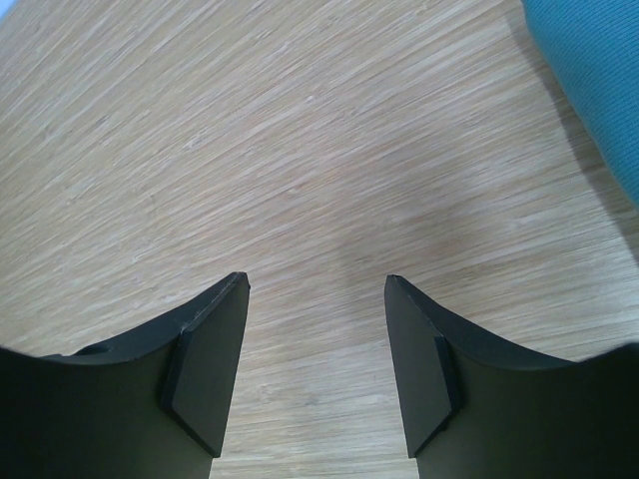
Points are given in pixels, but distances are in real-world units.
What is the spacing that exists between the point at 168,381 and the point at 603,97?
0.17 meters

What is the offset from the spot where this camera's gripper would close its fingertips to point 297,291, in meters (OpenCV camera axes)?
(-0.012, 0.014, 0.089)

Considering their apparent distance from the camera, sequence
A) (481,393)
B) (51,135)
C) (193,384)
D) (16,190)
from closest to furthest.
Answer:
1. (481,393)
2. (193,384)
3. (51,135)
4. (16,190)

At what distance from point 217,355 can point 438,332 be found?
6.1cm

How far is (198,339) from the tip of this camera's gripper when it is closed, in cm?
6.3

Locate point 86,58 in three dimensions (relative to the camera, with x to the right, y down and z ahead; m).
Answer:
(-0.214, -0.165, 0.352)

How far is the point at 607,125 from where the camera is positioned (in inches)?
5.58

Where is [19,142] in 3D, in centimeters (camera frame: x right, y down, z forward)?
(-31.7, -10.2, 40.6)

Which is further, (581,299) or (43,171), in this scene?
(43,171)

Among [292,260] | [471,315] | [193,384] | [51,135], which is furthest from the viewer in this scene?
[51,135]

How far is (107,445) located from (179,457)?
0.092 feet

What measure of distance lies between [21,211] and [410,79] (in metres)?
0.41

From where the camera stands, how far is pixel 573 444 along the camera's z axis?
45 mm

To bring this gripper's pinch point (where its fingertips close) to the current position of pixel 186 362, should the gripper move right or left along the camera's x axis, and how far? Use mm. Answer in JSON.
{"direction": "left", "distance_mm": 27}

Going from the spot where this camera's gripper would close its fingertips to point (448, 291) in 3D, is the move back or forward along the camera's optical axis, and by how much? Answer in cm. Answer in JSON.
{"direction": "forward", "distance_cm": 4.6}

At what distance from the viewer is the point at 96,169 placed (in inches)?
13.40

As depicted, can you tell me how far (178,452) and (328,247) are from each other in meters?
0.16

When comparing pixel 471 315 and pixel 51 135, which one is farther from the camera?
pixel 51 135

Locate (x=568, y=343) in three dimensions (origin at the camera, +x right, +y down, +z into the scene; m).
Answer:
(0.109, 0.046, 0.170)

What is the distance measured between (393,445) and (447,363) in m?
0.15

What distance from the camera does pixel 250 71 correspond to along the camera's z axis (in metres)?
0.26

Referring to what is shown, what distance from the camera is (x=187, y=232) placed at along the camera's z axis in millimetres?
285

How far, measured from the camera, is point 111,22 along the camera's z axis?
337 mm

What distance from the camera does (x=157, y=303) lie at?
0.979 feet

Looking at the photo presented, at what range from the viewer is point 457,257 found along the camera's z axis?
19.4cm

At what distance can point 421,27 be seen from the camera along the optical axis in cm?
20.5
